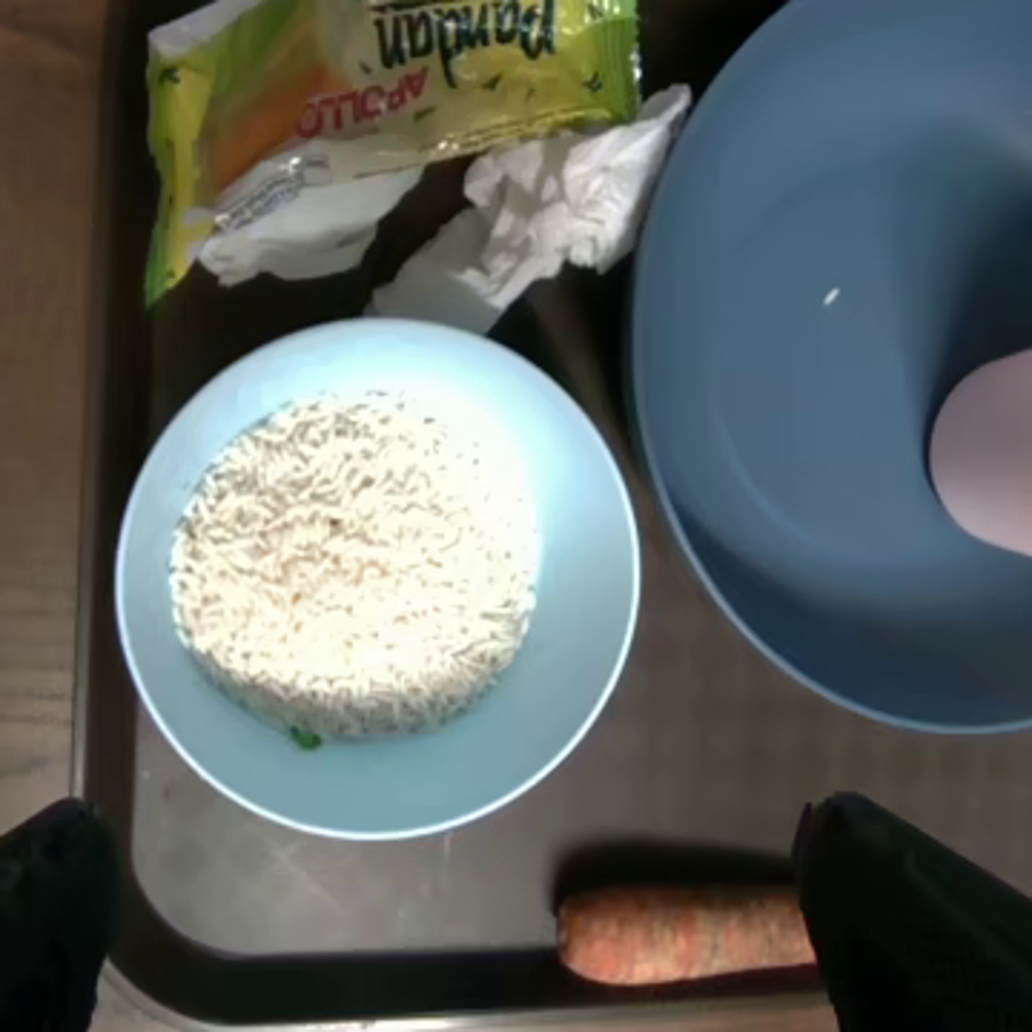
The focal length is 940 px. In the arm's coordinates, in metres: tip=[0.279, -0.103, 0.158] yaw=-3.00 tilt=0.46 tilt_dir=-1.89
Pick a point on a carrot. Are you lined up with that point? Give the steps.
Carrot: at (646, 935)
Going straight down, the gripper lands at: (325, 619)
Error right in the image ≈ 0.089 m
Error up in the image ≈ -0.091 m
Image right, in the arm's axes = (cos(yaw), sin(yaw)) = (cos(-3.00), sin(-3.00)) = (-0.990, -0.141)
Image up, in the arm's axes = (-sin(yaw), cos(yaw)) = (0.141, -0.990)
Move = error right × image right + error up × image up = 0.089 × (-0.990, -0.141) + (-0.091) × (0.141, -0.990) = (-0.101, 0.078) m
Goal = tip + move = (0.279, -0.103) + (-0.101, 0.078) = (0.178, -0.025) m
Distance to move = √((-0.101)² + 0.078²) = 0.128 m
Lined up (within 0.02 m)? 0.128 ≥ 0.02, so no
